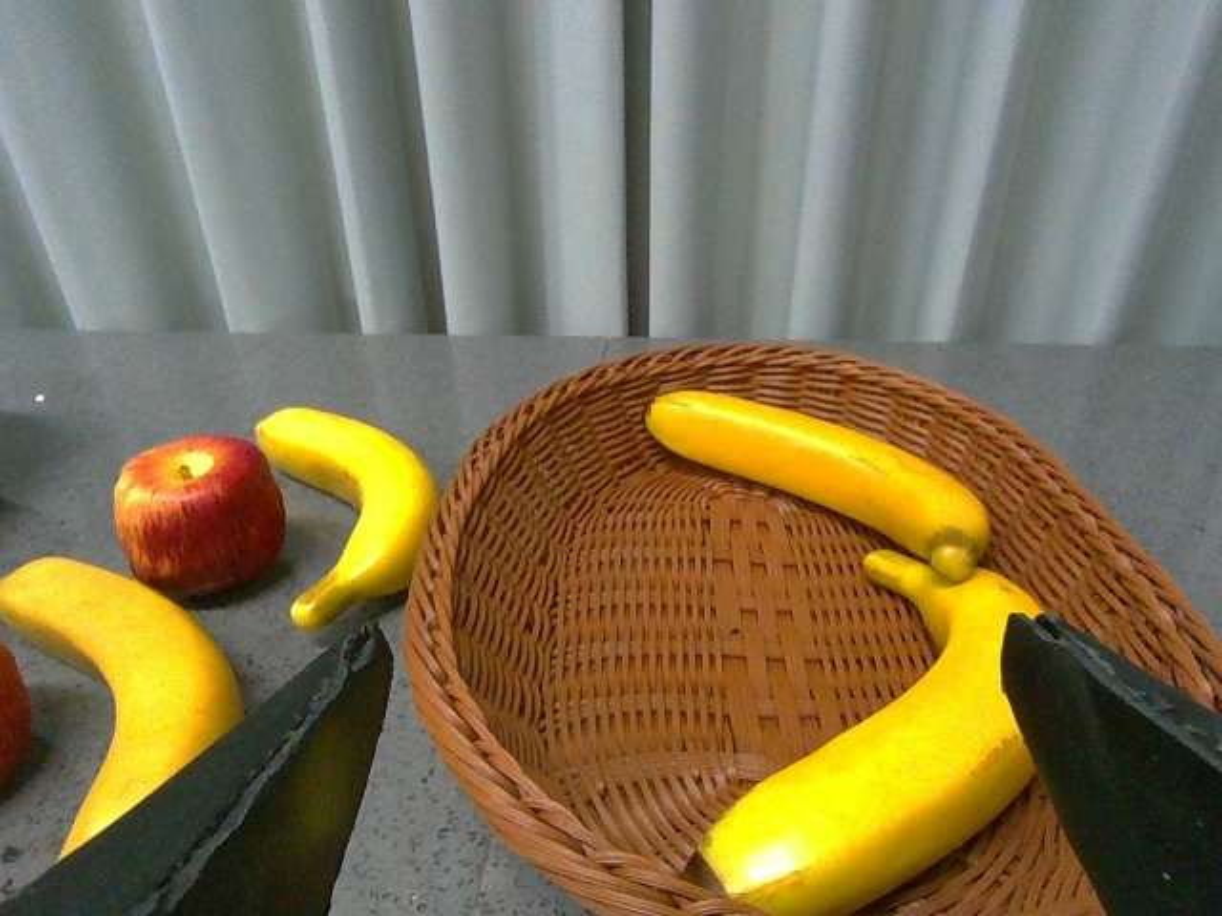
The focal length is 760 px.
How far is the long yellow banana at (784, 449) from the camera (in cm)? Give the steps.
True span ≈ 17.3 cm
Endpoints: (665, 394), (986, 542)
Span in pixels = √((986 - 665)² + (542 - 394)²) = 353 px
Distance from the camera = focal length · true span / span in pixels = 760 · 17.3 / 353 = 37.2 cm
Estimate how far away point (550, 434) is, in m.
0.370
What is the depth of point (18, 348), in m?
0.614
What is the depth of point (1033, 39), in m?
0.508
